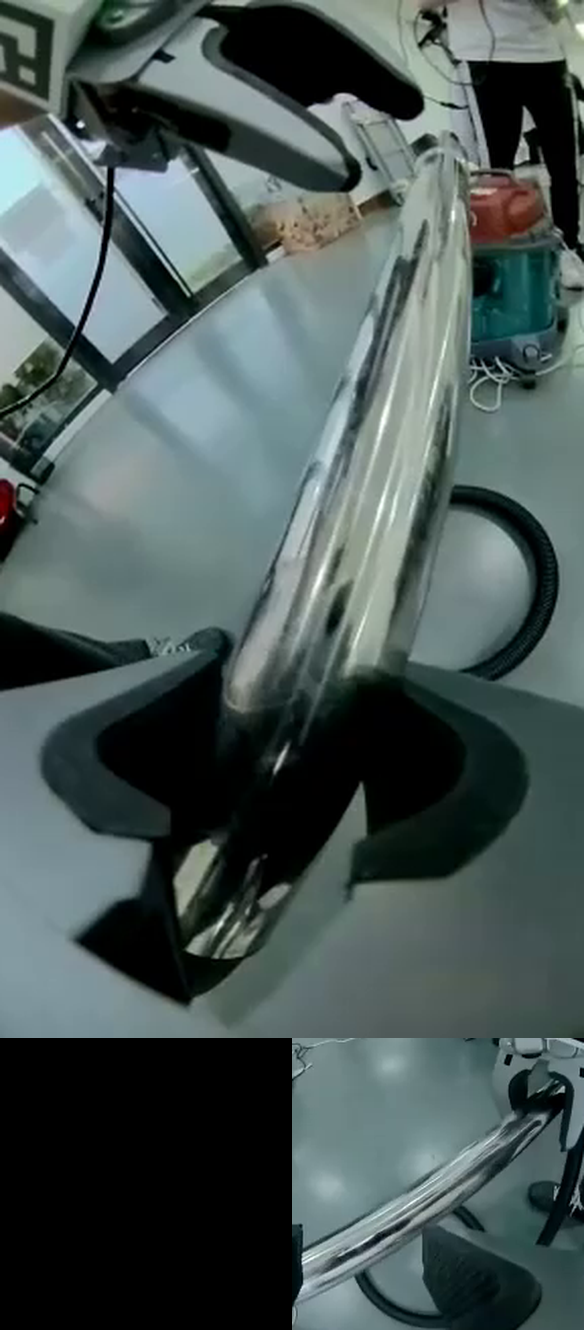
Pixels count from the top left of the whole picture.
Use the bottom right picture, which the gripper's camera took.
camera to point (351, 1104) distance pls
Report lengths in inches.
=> about 32.9 inches
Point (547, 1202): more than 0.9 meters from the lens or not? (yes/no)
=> no
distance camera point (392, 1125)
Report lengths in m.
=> about 0.803 meters
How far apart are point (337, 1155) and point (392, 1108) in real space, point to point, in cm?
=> about 31.0 centimeters
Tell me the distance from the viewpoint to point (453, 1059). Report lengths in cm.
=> about 94.0 centimeters
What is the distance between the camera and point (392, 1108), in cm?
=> about 83.1 centimeters
